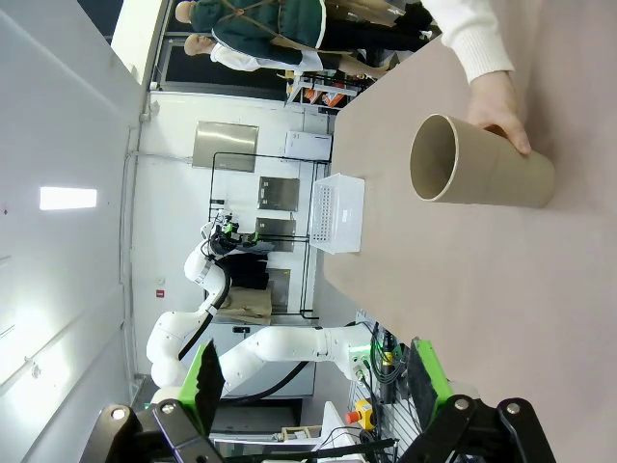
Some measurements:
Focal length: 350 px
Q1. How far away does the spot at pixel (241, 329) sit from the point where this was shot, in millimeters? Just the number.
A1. 3922

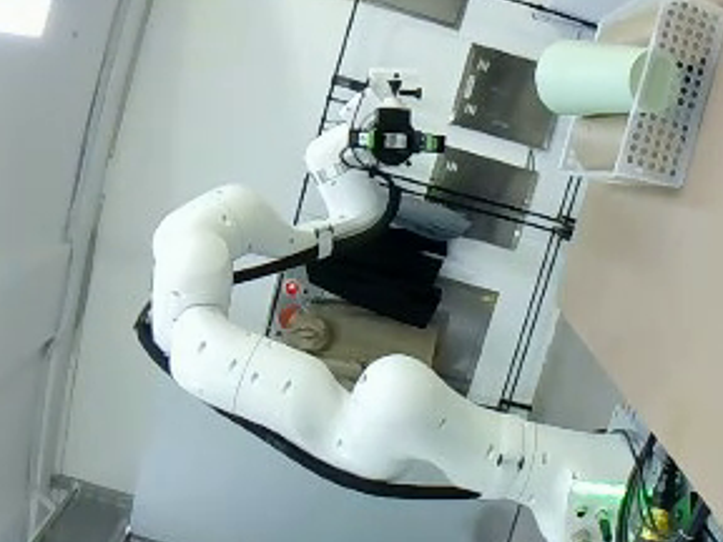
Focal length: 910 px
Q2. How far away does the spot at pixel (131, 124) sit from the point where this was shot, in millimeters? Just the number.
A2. 4381

